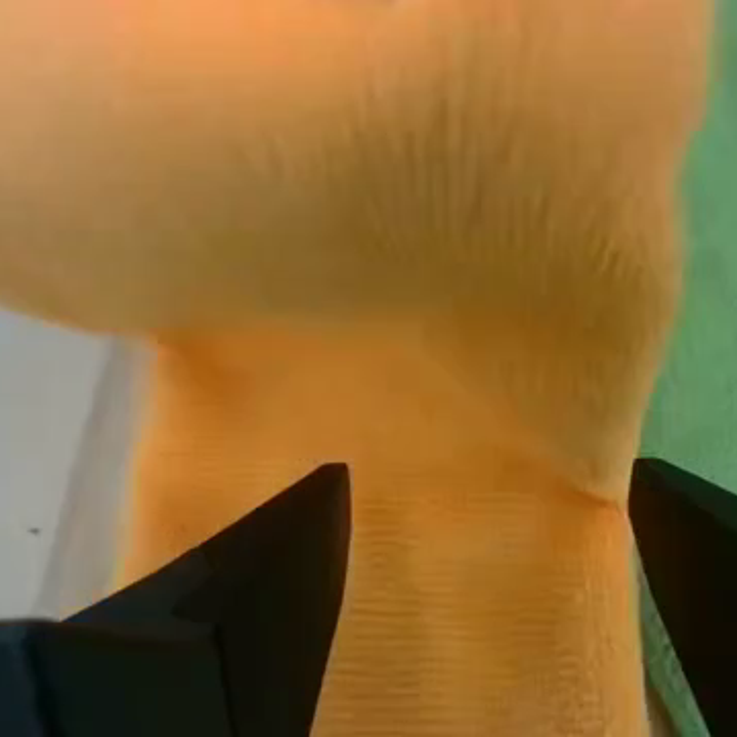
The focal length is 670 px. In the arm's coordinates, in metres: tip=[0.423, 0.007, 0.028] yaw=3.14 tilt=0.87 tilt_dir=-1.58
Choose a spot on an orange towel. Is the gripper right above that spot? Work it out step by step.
Orange towel: pixel (480, 594)
Going straight down, the gripper lands at: (477, 533)
Gap right in the picture ≈ 0.000 m
Gap up in the picture ≈ -0.012 m
Picture right, in the arm's axes = (cos(yaw), sin(yaw)) = (cos(3.14), sin(3.14)) = (-1.000, 0.002)
Picture up, in the arm's axes = (-sin(yaw), cos(yaw)) = (-0.002, -1.000)
Move = gap right × picture right + gap up × picture up = 0.000 × (-1.000, 0.002) + (-0.012) × (-0.002, -1.000) = (0.000, 0.012) m
Goal = tip + move = (0.423, 0.007) + (0.000, 0.012) = (0.423, 0.019) m
Distance to move = √(0.000² + 0.012²) = 0.012 m
Lined up (within 0.02 m)? 0.012 < 0.02, so yes
